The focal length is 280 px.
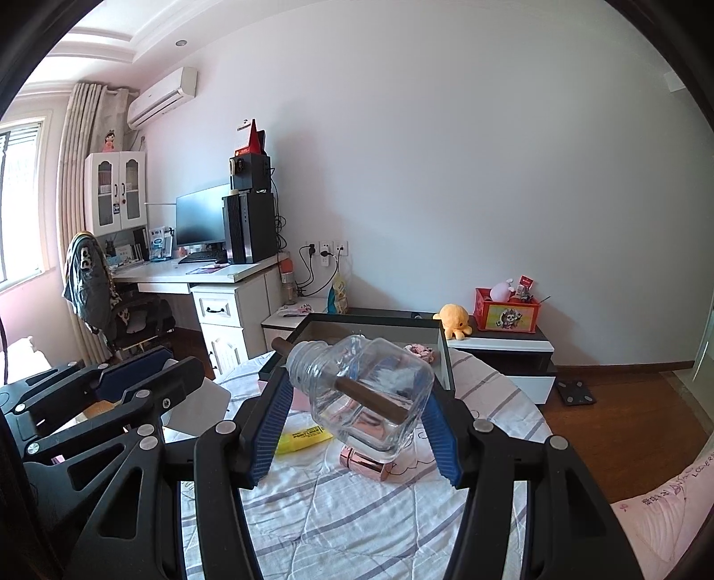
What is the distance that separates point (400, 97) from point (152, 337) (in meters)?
2.136

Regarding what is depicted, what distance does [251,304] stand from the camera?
4.237ft

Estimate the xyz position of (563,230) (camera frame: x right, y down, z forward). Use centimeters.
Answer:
(120.7, -42.6, 118.0)

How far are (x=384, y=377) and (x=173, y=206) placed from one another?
2.337m

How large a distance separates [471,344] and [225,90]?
225.4 centimetres

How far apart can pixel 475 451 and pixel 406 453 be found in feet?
0.895

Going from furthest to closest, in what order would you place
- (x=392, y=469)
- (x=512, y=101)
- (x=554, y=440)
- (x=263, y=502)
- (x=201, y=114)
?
(x=201, y=114)
(x=512, y=101)
(x=392, y=469)
(x=263, y=502)
(x=554, y=440)

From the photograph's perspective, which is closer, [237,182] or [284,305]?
[237,182]

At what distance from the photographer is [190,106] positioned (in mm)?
1447

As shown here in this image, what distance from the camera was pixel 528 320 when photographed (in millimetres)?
1195

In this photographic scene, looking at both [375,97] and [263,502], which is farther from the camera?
[375,97]

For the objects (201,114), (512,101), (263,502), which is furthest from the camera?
(201,114)

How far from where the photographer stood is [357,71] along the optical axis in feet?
3.831

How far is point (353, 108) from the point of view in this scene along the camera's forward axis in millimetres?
1257

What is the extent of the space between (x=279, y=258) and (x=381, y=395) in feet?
5.024

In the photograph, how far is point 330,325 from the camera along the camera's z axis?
0.585 m

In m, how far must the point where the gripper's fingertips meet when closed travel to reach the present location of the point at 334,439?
0.244

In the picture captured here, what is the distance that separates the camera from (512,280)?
4.133 ft

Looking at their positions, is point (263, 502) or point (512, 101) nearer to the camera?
point (263, 502)

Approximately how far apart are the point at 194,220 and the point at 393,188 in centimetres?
127.3

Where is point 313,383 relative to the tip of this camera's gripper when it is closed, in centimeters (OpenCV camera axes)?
(-1.6, -0.6, -2.5)

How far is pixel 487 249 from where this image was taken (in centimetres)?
134.3

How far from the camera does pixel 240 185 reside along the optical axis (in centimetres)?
126.1

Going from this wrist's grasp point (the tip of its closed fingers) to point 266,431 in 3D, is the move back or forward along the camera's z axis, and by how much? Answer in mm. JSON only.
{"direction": "back", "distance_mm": 50}

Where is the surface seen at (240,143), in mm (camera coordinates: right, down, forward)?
(-601, -880, 1216)

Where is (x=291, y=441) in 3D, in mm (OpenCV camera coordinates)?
(-75, 169, 307)

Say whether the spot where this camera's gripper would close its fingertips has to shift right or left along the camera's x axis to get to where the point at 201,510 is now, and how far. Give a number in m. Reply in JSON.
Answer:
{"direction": "left", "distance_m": 0.034}
